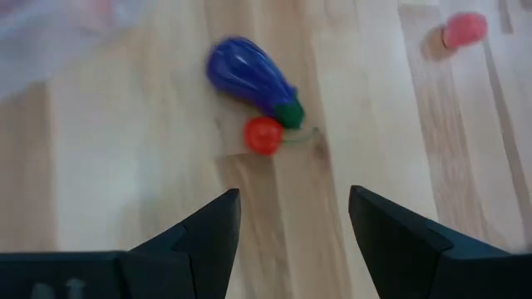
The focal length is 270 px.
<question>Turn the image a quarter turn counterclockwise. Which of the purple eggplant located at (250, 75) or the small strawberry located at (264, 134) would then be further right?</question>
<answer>The small strawberry.</answer>
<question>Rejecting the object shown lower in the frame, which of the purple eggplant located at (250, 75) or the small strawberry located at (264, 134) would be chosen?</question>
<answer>The purple eggplant.</answer>
